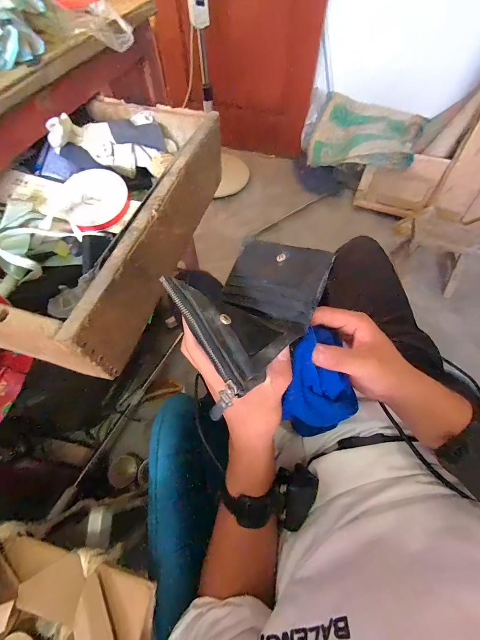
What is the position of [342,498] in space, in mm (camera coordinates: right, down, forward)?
(110, 192, 302)

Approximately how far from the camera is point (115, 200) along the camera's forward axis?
1.240 feet

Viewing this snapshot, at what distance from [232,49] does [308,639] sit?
6.065ft

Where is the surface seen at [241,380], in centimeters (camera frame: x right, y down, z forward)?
(0.1, 4.4, 20.4)

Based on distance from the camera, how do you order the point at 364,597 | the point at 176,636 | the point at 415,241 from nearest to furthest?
the point at 364,597 < the point at 176,636 < the point at 415,241

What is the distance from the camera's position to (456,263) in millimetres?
1070

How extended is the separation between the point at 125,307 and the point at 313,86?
155.1cm

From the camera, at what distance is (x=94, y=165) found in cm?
44.7

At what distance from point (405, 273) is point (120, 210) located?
48.53 inches

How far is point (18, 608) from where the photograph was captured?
0.266m

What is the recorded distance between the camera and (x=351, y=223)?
148.9 cm

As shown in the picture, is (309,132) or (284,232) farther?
(284,232)

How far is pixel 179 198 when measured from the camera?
1.238 feet

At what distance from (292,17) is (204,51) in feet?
1.407

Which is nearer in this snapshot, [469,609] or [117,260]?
[469,609]

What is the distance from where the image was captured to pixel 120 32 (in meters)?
0.429

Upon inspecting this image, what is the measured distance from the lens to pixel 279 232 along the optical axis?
5.401ft

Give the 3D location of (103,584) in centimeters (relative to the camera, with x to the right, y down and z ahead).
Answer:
(-13.9, 26.9, 28.6)

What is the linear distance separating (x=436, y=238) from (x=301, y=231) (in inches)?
26.88

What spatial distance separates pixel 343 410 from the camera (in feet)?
0.955

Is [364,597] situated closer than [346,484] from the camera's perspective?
Yes

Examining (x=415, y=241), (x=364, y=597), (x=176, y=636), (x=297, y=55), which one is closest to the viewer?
(x=364, y=597)

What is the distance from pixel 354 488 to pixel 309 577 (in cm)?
10.0
